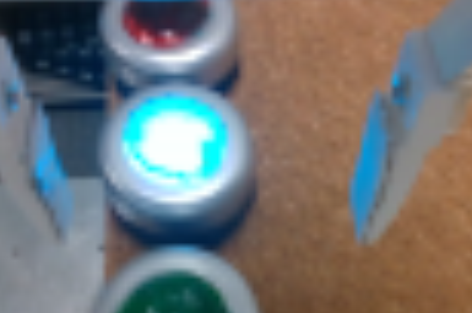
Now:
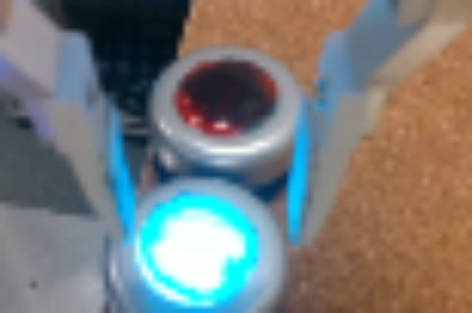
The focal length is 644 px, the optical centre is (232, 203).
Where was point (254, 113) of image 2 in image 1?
[193, 20]
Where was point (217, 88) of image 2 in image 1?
[157, 6]
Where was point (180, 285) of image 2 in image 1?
[169, 170]
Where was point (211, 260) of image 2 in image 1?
[189, 146]
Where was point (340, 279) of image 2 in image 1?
[297, 147]
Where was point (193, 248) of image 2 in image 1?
[171, 140]
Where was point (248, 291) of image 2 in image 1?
[225, 164]
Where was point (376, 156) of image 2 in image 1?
[306, 41]
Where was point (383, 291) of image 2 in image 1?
[334, 149]
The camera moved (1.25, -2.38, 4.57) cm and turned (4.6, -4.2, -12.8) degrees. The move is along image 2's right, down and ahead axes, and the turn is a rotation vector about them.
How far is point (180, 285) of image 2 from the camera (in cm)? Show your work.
Same point in image 1: (169, 170)
Lens distortion: small
Without the rotation = (169, 170) rotated by (-4.6, 4.2, 12.8) degrees = (219, 214)
Shift in y = 214 - 285 = -71 px
Pixels from centre = 214 - 203 = 11 px
Depth = (focal length * move down - pixels from centre * move ahead) / shift = (644 * (-2.38) - 11 * 4.57) / (-71) = (-1532.72 - 50.27) / (-71) = -1582.99 / (-71) = 22.3 cm
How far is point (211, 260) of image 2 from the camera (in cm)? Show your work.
Same point in image 1: (189, 146)
Lens distortion: small
Without the rotation = (189, 146) rotated by (-4.6, 4.2, 12.8) degrees = (244, 195)
Shift in y = 195 - 260 = -65 px
Pixels from centre = 195 - 203 = -8 px
Depth = (focal length * move down - pixels from centre * move ahead) / shift = (644 * (-2.38) - (-8) * 4.57) / (-65) = (-1532.72 - (-36.56)) / (-65) = -1496.16 / (-65) = 23.0 cm
